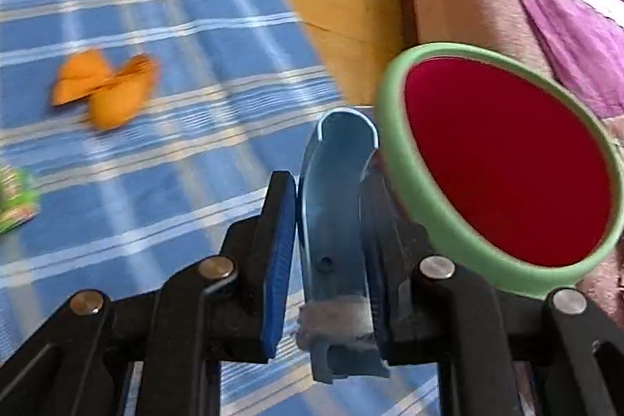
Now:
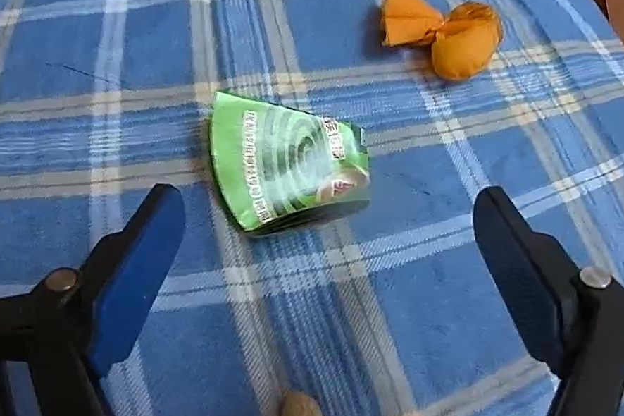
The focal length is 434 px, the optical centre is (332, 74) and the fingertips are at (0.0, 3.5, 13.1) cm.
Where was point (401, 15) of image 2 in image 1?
[72, 77]
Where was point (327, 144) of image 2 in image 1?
[6, 187]
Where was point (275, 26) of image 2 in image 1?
out of view
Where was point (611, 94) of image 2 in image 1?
[287, 123]
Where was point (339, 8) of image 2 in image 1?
[38, 71]
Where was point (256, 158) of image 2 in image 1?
out of view
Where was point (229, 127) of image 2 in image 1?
out of view
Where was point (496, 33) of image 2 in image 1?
[147, 84]
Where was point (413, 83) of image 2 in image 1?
[83, 132]
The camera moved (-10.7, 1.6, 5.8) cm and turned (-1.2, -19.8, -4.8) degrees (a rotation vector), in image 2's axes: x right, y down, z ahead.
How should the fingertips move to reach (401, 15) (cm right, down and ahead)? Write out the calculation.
In image 1: (72, 77)
Lens distortion: too large to triangulate
Depth ≈ 21.7 cm
Right of the camera = (x - centre x) · depth / focal length = (401 - 332) · 21.7 / 434 = 3.4 cm
Down from the camera = (y - centre y) · depth / focal length = (15 - 74) · 21.7 / 434 = -2.9 cm
Offset = (right, down, depth) - fingertips = (3.4, -2.9, 21.7) - (0.0, 3.5, 13.1) = (3.4, -6.4, 8.6) cm
Would the fingertips close on that exact spot? no
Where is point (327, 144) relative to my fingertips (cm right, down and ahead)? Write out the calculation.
In image 1: (6, 187)
Lens distortion: too large to triangulate
Depth ≈ 17.1 cm
Right of the camera = (x - centre x) · depth / focal length = (327 - 332) · 17.1 / 434 = -0.2 cm
Down from the camera = (y - centre y) · depth / focal length = (144 - 74) · 17.1 / 434 = 2.8 cm
Offset = (right, down, depth) - fingertips = (-0.2, 2.8, 17.1) - (0.0, 3.5, 13.1) = (-0.2, -0.7, 4.0) cm
Would the fingertips close on that exact spot? no
